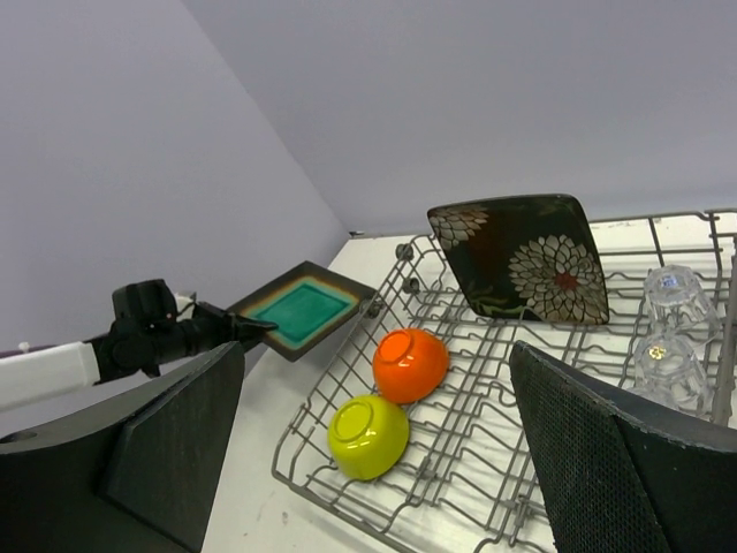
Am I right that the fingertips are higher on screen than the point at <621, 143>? no
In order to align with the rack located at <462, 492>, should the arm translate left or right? right
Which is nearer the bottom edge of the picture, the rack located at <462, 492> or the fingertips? the rack located at <462, 492>
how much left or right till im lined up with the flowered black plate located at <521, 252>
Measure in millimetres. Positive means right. 175
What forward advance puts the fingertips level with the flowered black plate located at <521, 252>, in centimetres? 29.9
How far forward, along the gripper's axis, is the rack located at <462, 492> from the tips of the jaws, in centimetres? 5.9
